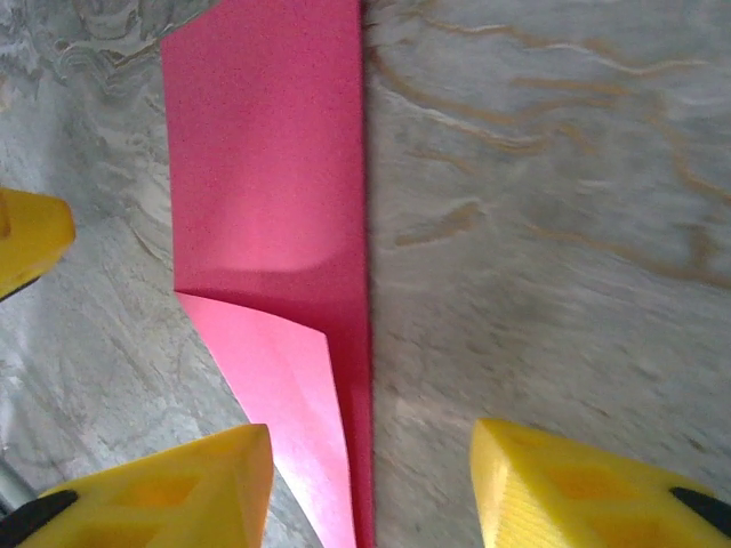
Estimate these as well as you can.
camera to the spot at pixel (408,117) distance pls
Reply in plain English.
Answer: 11.1 cm or so.
Does the spot at pixel (176,148) or the spot at pixel (375,127) sit farther from the camera? Reply in plain English.
Answer: I'd go with the spot at pixel (176,148).
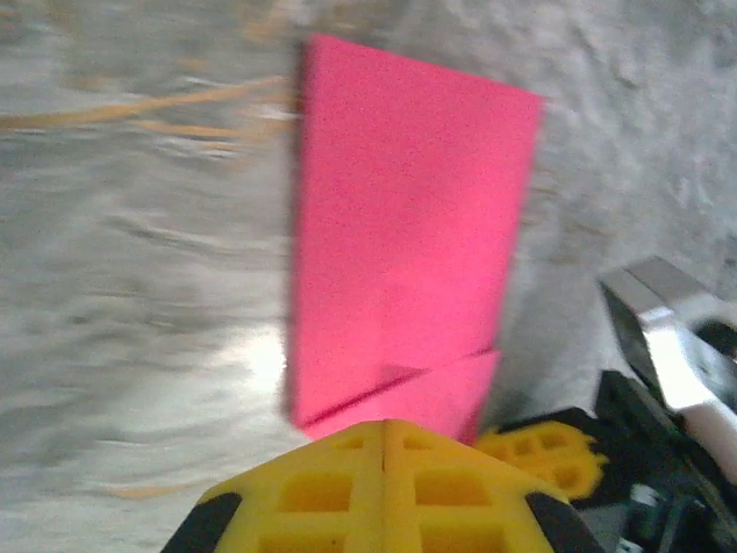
camera to the spot at pixel (199,256) distance pls
Reply in plain English.
Answer: 9.5 cm or so.
Does the spot at pixel (557,386) or the spot at pixel (263,139) sit farther from the camera? Reply in plain English.
Answer: I'd go with the spot at pixel (557,386).
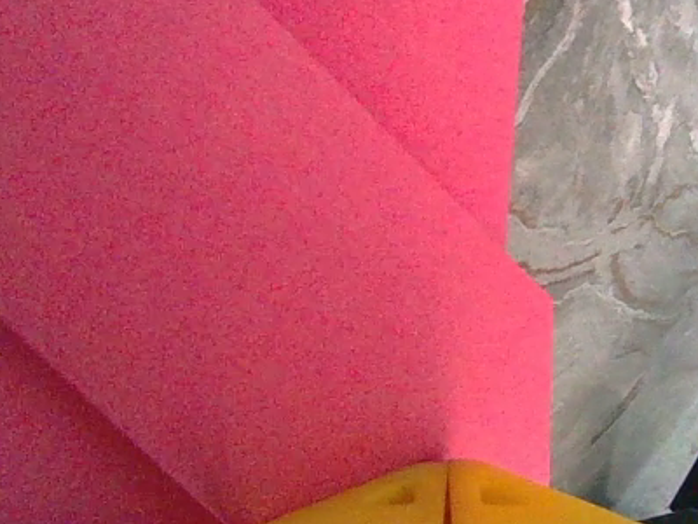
camera to the spot at pixel (335,428) distance pls
Reply in plain English.
Answer: 7.7 cm or so.
Does the spot at pixel (489,406) or the spot at pixel (608,439) sit farther from the camera? Reply in plain English.
Answer: I'd go with the spot at pixel (608,439).
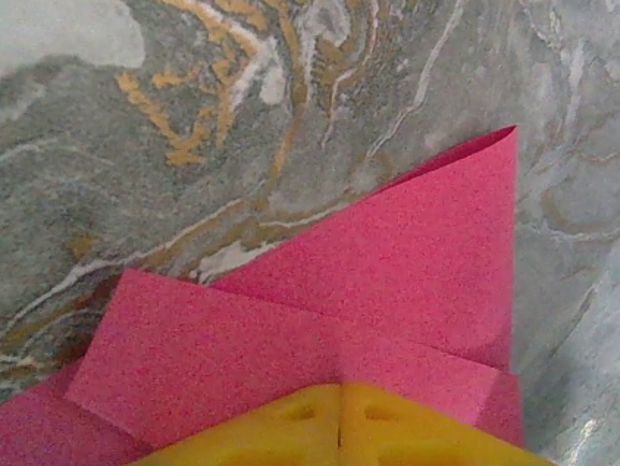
camera to the spot at pixel (592,36) distance pls
Reply in plain English.
Answer: 11.5 cm or so.
Does the spot at pixel (325,303) or the spot at pixel (47,177) sit farther from the camera? Reply in plain English.
Answer: I'd go with the spot at pixel (325,303).
